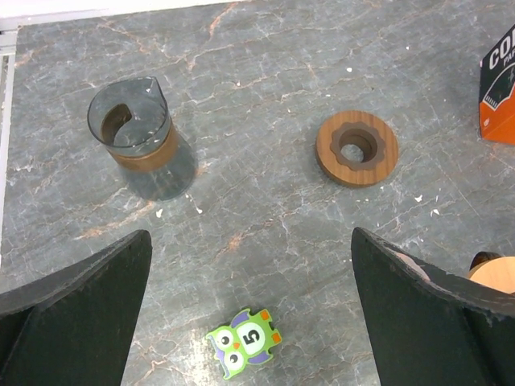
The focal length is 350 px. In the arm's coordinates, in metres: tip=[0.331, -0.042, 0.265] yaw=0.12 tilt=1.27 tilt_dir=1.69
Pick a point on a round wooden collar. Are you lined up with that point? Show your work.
Round wooden collar: pixel (352, 128)
Going straight down, the gripper lands at: (250, 297)
Error right in the image ≈ 0.124 m
Error up in the image ≈ 0.196 m
Image right, in the arm's axes = (cos(yaw), sin(yaw)) = (cos(0.12), sin(0.12)) = (0.993, 0.120)
Image up, in the arm's axes = (-sin(yaw), cos(yaw)) = (-0.120, 0.993)
Move = error right × image right + error up × image up = 0.124 × (0.993, 0.120) + 0.196 × (-0.120, 0.993) = (0.100, 0.210) m
Target = tip + move = (0.331, -0.042) + (0.100, 0.210) = (0.431, 0.168) m
Length of the move = √(0.100² + 0.210²) = 0.233 m
Lined up (within 0.02 m)? 0.233 ≥ 0.02, so no
